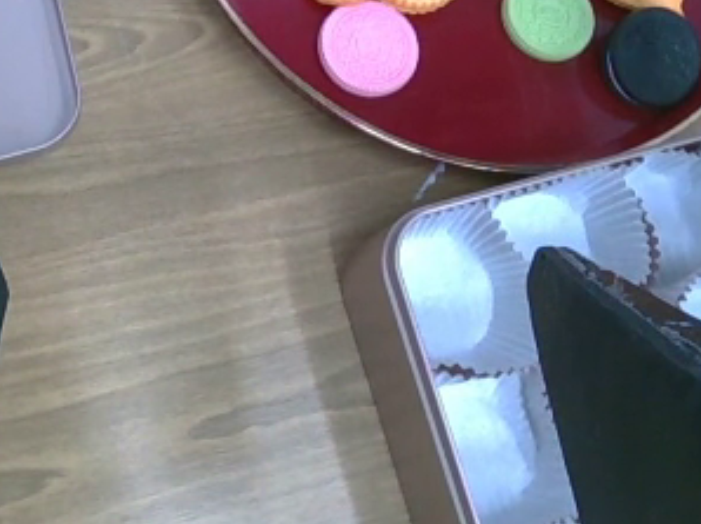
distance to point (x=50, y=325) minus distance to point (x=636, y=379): 9.0 inches.
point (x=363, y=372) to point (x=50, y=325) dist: 4.9 inches.
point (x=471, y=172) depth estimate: 15.9 inches.
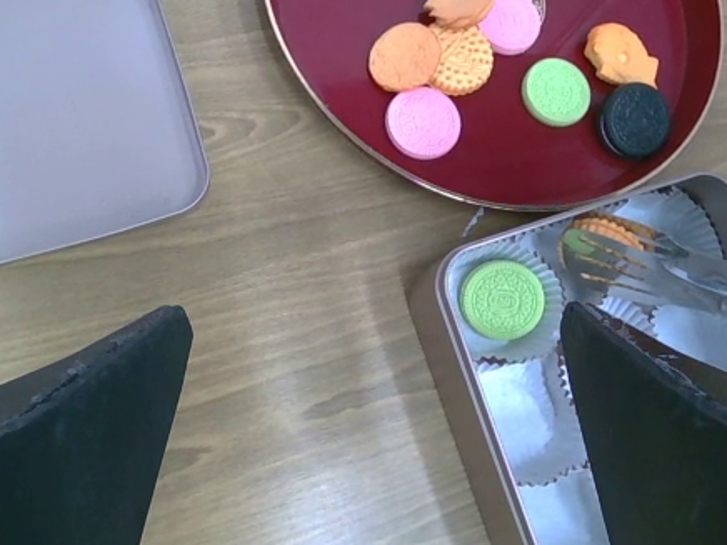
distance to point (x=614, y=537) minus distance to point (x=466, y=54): -10.2 inches.
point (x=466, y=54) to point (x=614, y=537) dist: 12.4 inches.
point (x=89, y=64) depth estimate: 13.9 inches.
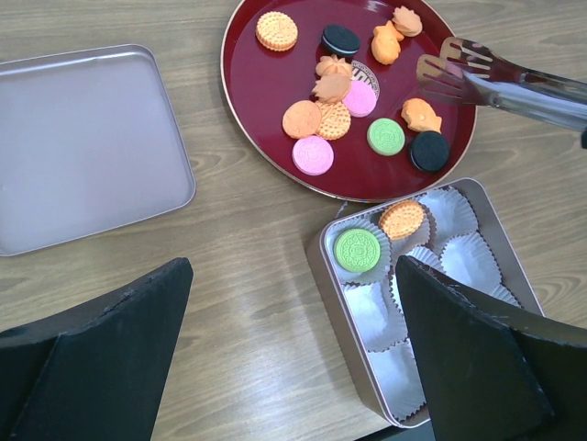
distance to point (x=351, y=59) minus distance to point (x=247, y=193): 2.3 inches.
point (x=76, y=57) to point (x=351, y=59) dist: 11.6 inches.
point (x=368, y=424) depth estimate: 13.3 inches.
